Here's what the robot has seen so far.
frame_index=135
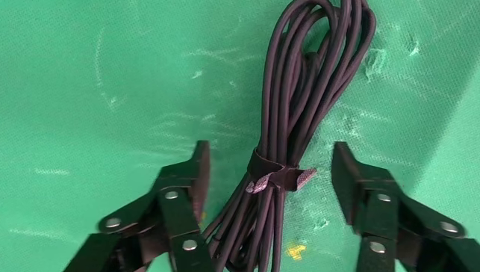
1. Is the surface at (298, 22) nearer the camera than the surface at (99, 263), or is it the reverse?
the surface at (99, 263)
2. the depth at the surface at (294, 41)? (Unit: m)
0.137 meters
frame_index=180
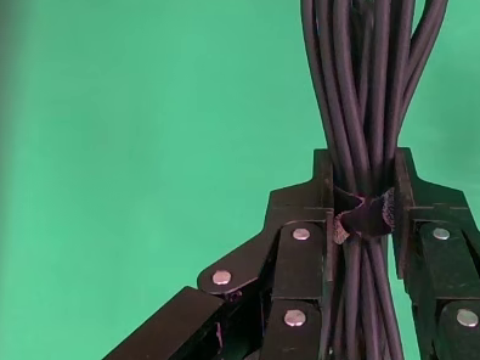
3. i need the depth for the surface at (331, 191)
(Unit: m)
0.140 meters
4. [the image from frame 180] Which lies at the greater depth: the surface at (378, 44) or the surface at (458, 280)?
the surface at (378, 44)
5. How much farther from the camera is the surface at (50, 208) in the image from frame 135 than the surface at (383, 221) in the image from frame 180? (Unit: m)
0.044 meters
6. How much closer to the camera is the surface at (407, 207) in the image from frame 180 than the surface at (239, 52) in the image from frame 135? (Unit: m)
0.029 meters
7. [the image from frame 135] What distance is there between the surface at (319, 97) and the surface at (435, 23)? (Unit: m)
0.065 meters
